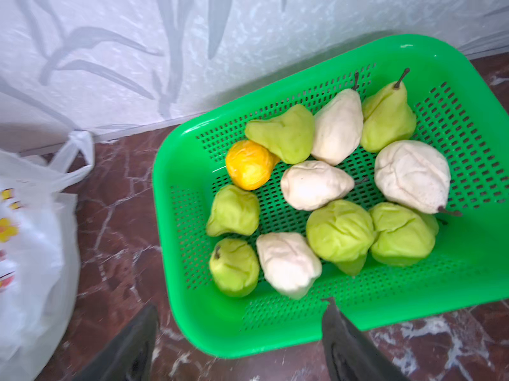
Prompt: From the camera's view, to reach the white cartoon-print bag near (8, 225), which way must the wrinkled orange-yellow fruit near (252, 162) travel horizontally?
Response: left

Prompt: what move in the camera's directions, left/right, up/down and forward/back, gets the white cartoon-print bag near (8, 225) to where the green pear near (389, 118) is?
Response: 0.500m to the right / 0.125m up / 0.048m back

